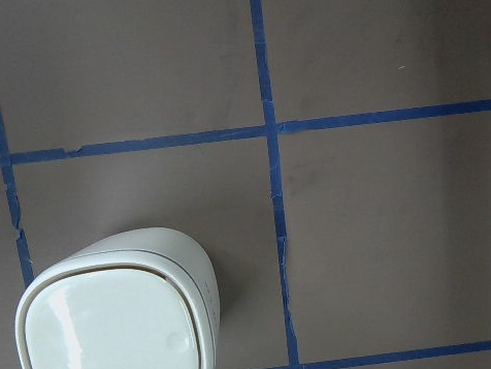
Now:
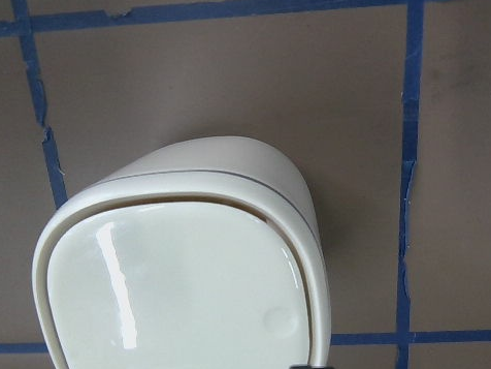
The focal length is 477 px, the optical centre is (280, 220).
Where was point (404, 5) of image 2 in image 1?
[265, 137]
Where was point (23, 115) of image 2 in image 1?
[2, 221]
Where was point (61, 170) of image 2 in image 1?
[30, 259]
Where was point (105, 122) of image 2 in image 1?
[63, 223]
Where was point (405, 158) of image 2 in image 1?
[279, 235]
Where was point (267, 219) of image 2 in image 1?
[165, 277]
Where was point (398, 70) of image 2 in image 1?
[266, 177]
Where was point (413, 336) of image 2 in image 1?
[302, 367]
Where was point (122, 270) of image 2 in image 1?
[74, 315]
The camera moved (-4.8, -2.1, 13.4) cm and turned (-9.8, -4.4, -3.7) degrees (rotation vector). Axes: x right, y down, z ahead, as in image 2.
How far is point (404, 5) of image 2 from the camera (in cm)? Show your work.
Same point in image 1: (265, 137)
Lens distortion: small
Corrected for the turn = (265, 137) rotated by (9.8, 4.4, 3.7) degrees = (310, 50)
Parallax in x = 310 - 404 = -94 px
Pixels from centre = 310 - 280 = 30 px
Depth = (focal length · move right - pixels from centre · move ahead) / parallax = (477 · (-4.8) - 30 · 13.4) / (-94) = (-2289.6 - 402) / (-94) = -2691.6 / (-94) = 28.6 cm
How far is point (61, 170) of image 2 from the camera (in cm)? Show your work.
Same point in image 1: (30, 259)
Lens distortion: small
Corrected for the turn = (30, 259) rotated by (9.8, 4.4, 3.7) degrees = (75, 163)
Parallax in x = 75 - 61 = 14 px
Pixels from centre = 75 - 280 = -205 px
Depth = (focal length · move right - pixels from centre · move ahead) / parallax = (477 · (-4.8) - (-205) · 13.4) / 14 = (-2289.6 - (-2747)) / 14 = 457.4 / 14 = 32.7 cm
